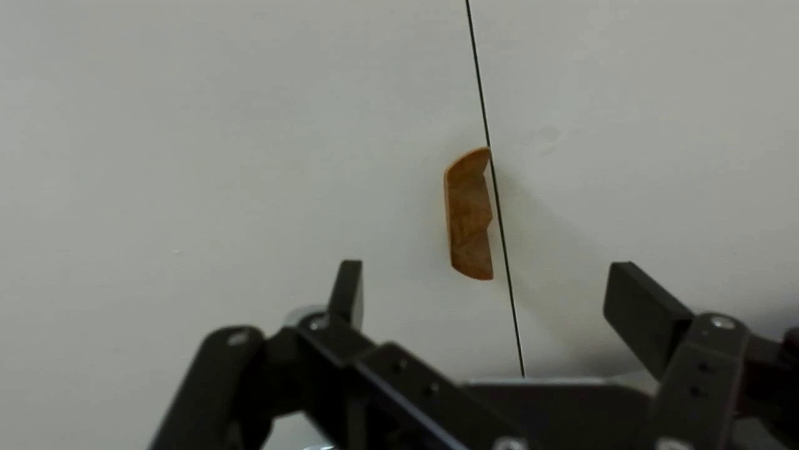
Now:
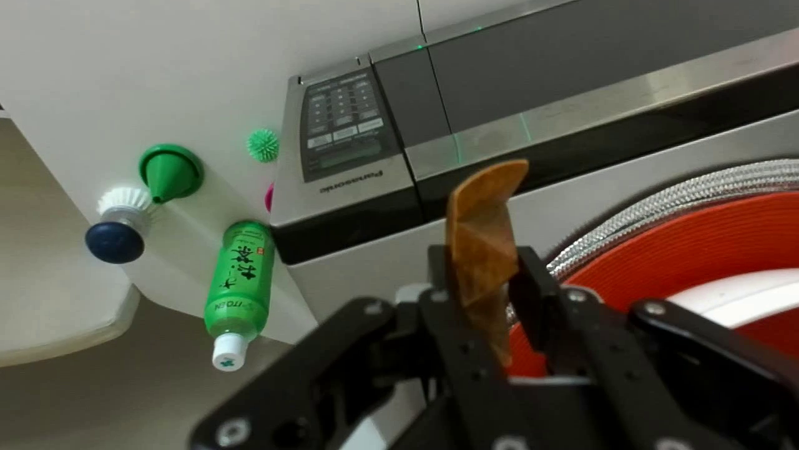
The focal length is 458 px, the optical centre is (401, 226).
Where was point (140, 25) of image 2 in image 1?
[89, 358]
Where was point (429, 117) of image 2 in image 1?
out of view
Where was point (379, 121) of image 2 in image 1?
out of view
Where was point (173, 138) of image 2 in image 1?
out of view
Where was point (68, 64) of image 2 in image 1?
out of view
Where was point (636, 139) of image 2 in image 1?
out of view
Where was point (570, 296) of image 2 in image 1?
on the gripper
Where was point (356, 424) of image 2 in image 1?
on the gripper
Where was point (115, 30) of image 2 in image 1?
[54, 364]
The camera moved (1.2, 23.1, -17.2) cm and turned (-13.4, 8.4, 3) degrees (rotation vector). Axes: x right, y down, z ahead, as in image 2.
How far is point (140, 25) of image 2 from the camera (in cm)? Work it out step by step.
Match in image 1: (89, 358)
Lens distortion: small
Without the rotation = (89, 358) rotated by (13.4, -8.4, -3) degrees = (3, 275)
Shift in y = 275 − 25 = 250 px
Pixels from centre = 275 − 226 = 49 px
Depth = (focal length × move down − pixels from centre × move ahead) ÷ shift = (458 × 23.1 − 49 × (-17.2)) ÷ 250 = (10579.8 − (-842.8)) ÷ 250 = 11422.6 ÷ 250 = 45.7 cm
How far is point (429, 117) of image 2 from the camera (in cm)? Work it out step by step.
Match in image 1: out of view, so can't triangulate
Estimated depth ≈ 31.9 cm
